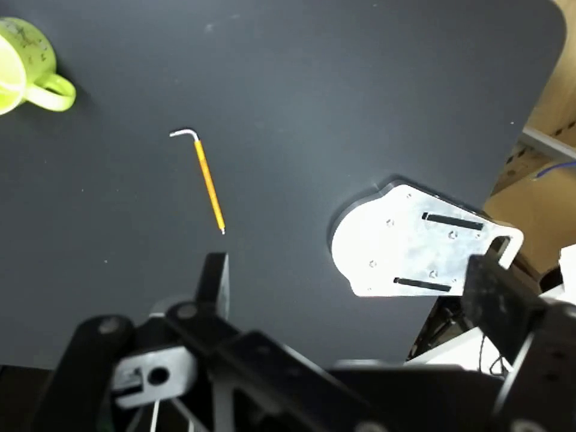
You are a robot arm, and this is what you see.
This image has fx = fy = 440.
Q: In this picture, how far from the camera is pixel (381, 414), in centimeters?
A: 7.3
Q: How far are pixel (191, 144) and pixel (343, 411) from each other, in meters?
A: 0.530
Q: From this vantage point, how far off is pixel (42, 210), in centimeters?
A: 58.3
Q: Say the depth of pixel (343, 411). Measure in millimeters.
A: 73
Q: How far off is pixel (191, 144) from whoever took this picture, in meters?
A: 0.570
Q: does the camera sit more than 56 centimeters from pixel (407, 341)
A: yes
